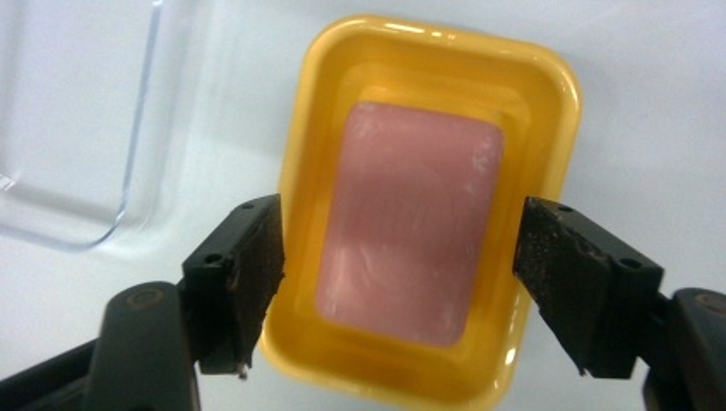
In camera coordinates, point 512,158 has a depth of 13.6 cm.
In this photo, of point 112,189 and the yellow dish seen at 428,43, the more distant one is point 112,189.
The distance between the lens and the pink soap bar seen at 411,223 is 11.9 cm.
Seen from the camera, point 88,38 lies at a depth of 17.0 cm.
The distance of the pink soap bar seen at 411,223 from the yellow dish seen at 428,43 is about 5.8 cm.
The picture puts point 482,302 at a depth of 13.5 cm.
